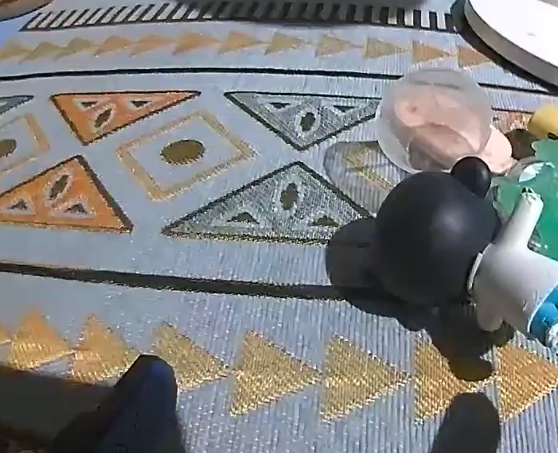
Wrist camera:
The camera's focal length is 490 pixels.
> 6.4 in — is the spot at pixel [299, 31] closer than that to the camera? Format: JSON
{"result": false}
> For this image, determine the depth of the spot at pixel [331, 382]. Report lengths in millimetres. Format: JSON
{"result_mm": 137}
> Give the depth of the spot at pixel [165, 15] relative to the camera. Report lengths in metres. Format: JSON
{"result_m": 0.292}
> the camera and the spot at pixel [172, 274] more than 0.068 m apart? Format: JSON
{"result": true}
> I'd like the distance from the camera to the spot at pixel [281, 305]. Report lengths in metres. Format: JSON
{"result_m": 0.155}
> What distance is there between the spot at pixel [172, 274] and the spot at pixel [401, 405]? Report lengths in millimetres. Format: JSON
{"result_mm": 86}
